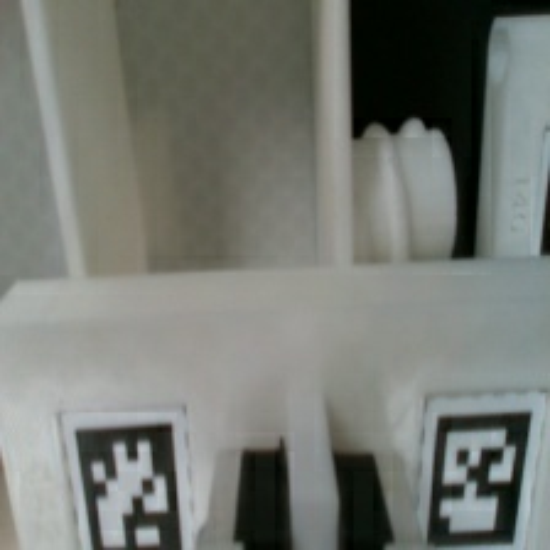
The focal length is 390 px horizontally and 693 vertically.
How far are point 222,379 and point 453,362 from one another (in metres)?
0.042

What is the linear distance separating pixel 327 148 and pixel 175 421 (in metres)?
0.047

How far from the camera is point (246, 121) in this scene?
0.403 ft

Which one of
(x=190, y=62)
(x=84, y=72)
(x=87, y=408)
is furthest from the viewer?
(x=190, y=62)

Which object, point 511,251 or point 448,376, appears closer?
point 448,376

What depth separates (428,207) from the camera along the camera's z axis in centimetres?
9.1

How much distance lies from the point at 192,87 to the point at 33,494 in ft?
0.247

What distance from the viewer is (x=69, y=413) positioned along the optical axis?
72mm

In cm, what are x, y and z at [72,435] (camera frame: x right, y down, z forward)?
(-3.9, 1.7, 7.3)

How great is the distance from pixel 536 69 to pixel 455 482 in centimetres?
7.7

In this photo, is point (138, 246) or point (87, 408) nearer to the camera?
point (87, 408)

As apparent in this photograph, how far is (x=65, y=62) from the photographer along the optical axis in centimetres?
8.6

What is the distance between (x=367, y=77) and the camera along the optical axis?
122mm

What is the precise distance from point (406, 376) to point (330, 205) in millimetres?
31

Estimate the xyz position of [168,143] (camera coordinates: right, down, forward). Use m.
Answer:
(-0.035, -0.023, 0.124)

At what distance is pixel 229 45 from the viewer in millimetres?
119

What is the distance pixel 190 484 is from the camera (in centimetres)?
7.5

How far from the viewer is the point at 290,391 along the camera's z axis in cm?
7.2

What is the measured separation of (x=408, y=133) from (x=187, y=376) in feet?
0.202

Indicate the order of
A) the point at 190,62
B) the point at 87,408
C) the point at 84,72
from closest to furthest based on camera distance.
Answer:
1. the point at 87,408
2. the point at 84,72
3. the point at 190,62

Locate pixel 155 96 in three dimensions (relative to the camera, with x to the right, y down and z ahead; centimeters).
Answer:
(-3.8, -3.0, 12.1)

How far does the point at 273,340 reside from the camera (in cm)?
7.0

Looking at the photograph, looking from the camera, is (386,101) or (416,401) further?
(386,101)
